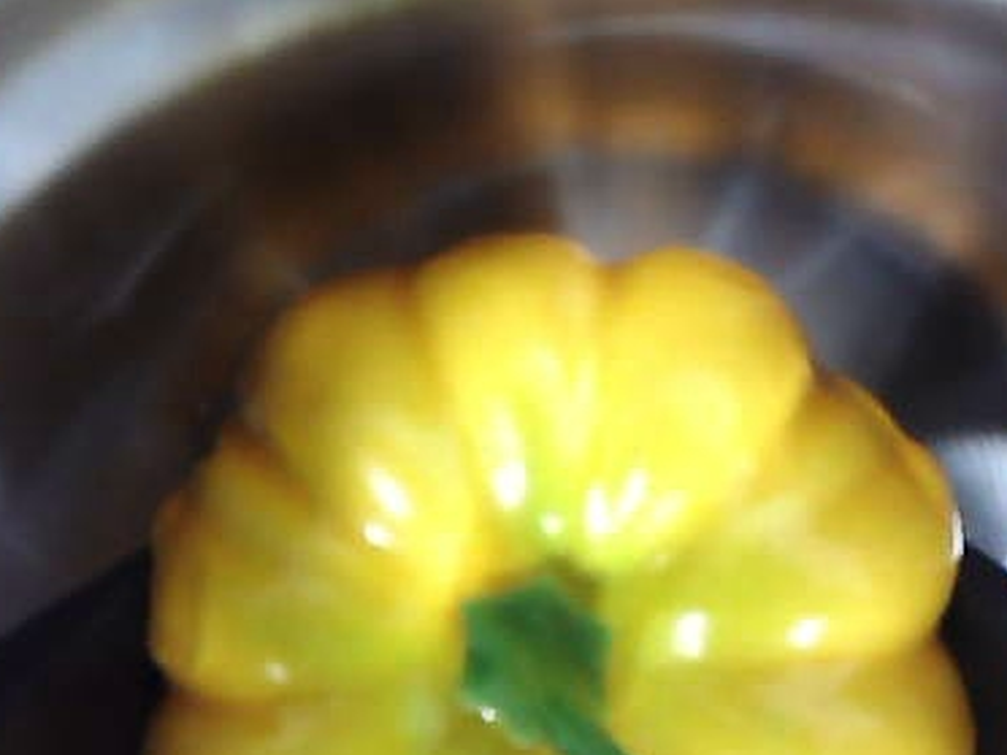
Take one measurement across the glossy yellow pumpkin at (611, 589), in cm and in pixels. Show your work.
Physical size ≈ 6.4 cm
Edges: (155, 589), (948, 589)
Size in pixels = 948 − 155 = 793 px
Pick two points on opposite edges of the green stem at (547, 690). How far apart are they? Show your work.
Physical size ≈ 1.0 cm
Edges: (472, 708), (604, 678)
Size in pixels = √((604 − 472)² + (708 − 678)²) = 135 px
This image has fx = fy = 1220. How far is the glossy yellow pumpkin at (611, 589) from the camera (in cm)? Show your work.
Depth = focal length × physical size / size in pixels = 1220 × 6.4 / 793 = 9.8 cm
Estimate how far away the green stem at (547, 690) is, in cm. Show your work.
Depth = focal length × physical size / size in pixels = 1220 × 1.0 / 135 = 9.0 cm
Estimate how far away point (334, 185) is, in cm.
12.9
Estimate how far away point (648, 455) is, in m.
0.10
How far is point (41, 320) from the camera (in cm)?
11.6
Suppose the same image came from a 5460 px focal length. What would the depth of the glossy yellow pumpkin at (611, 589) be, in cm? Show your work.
Depth = focal length × physical size / size in pixels = 5460 × 6.4 / 793 = 44.1 cm
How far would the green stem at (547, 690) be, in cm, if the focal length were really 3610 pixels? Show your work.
Depth = focal length × physical size / size in pixels = 3610 × 1.0 / 135 = 26.7 cm
